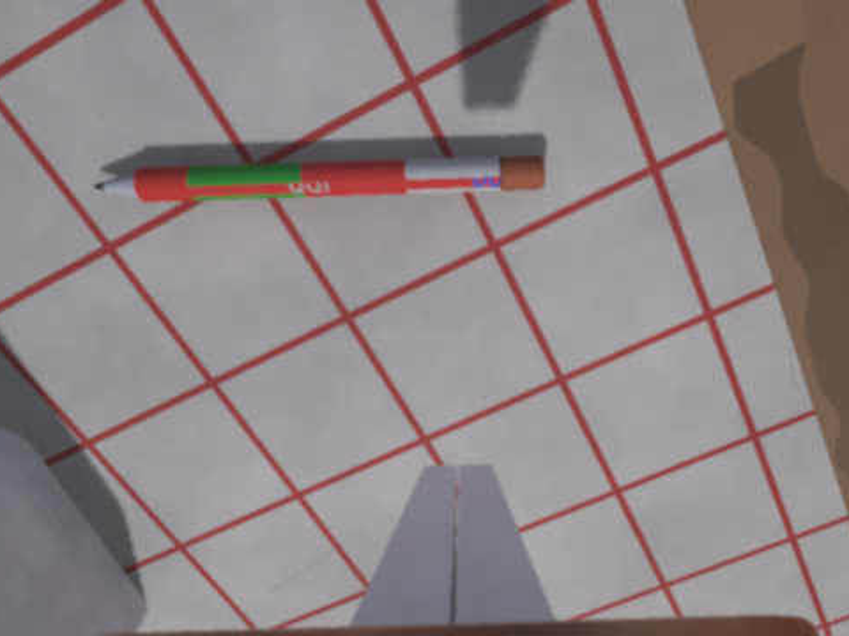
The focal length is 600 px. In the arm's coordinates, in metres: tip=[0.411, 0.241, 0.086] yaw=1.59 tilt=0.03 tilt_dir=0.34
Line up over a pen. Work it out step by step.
Pen: at (331, 179)
Where the gripper would land: (458, 321)
Error right in the image ≈ -0.036 m
Error up in the image ≈ 0.050 m
Image right, in the arm's axes = (cos(yaw), sin(yaw)) = (cos(1.59), sin(1.59)) = (-0.019, 1.000)
Image up, in the arm's axes = (-sin(yaw), cos(yaw)) = (-1.000, -0.019)
Move = error right · image right + error up · image up = -0.036 · (-0.019, 1.000) + 0.050 · (-1.000, -0.019) = (-0.049, -0.037) m
New position = tip + move = (0.411, 0.241) + (-0.049, -0.037) = (0.362, 0.204) m
Length of the move = √((-0.049)² + (-0.037)²) = 0.061 m
Already lined up (within 0.02 m)? 0.061 ≥ 0.02, so no
